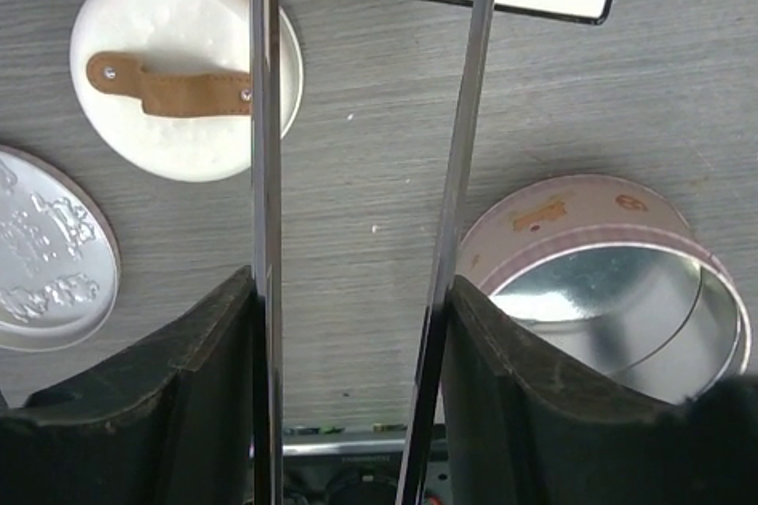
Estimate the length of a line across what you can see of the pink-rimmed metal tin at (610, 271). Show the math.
Actual span ~ 13.3 cm
Endpoints: (499, 203), (747, 356)
Span in pixels = sqrt((747 - 499)**2 + (356 - 203)**2) = 291 px
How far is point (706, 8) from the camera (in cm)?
27.8
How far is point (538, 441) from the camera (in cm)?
6.8
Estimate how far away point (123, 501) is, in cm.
6.1
